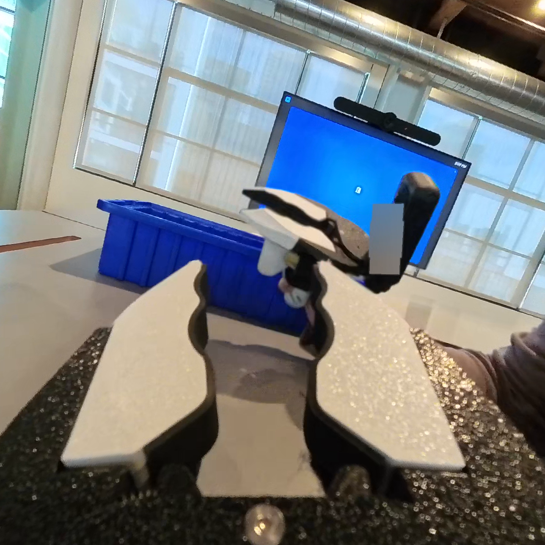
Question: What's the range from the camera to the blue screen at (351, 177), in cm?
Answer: 293 cm.

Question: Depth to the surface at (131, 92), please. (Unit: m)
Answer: 3.96 m.

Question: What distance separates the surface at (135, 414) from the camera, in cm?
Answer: 7 cm.

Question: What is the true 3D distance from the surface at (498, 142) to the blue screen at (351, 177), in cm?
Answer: 265 cm.

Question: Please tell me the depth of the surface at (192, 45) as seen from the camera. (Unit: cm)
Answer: 395 cm.

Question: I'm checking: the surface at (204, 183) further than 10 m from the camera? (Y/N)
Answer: N.

